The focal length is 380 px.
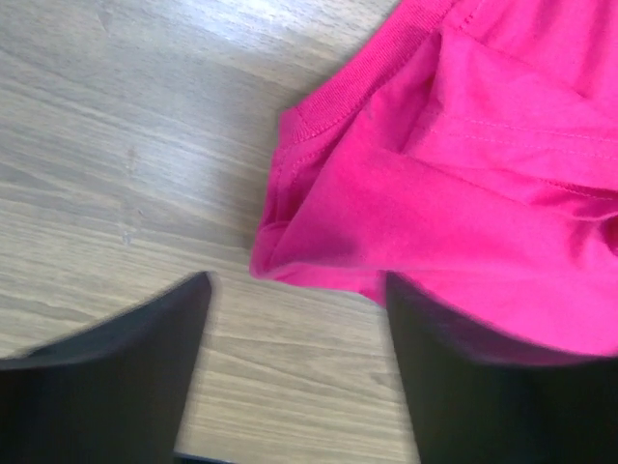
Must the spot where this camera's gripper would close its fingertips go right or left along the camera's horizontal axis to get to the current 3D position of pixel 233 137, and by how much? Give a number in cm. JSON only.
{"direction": "left", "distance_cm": 3.1}

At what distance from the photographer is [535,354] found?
6.7cm

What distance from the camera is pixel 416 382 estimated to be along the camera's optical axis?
0.10 metres

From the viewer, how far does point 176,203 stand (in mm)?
190

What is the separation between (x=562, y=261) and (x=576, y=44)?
4.22 inches

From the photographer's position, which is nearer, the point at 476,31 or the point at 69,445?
the point at 69,445

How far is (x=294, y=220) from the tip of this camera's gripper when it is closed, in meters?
0.04

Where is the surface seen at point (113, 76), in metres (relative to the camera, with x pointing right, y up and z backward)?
(-0.087, 0.070, -0.164)

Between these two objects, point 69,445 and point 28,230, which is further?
point 28,230

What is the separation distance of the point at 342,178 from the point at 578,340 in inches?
7.49

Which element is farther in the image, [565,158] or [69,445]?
[565,158]

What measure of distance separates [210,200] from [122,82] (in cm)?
6.5

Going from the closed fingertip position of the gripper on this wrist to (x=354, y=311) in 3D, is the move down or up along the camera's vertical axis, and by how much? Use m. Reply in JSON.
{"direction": "down", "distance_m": 0.028}

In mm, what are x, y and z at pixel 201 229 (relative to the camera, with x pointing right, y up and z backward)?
(-58, 4, -197)

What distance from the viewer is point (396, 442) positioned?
0.908ft

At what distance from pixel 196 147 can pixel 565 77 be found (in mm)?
173

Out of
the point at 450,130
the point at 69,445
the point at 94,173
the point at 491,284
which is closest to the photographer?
the point at 69,445

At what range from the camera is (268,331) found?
0.23 meters

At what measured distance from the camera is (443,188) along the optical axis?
0.18 metres

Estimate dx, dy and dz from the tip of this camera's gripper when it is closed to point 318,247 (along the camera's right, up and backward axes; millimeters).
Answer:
(9, 11, -35)

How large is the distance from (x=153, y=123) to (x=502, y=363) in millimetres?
171

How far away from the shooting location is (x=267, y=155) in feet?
0.60

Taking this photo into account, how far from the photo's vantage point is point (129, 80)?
0.17 meters

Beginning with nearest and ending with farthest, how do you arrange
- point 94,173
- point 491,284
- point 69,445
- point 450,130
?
1. point 69,445
2. point 450,130
3. point 94,173
4. point 491,284

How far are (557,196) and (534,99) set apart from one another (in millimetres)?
47

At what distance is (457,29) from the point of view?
0.16 m

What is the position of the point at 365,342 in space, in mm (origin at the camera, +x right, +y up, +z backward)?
(34, -65, -235)
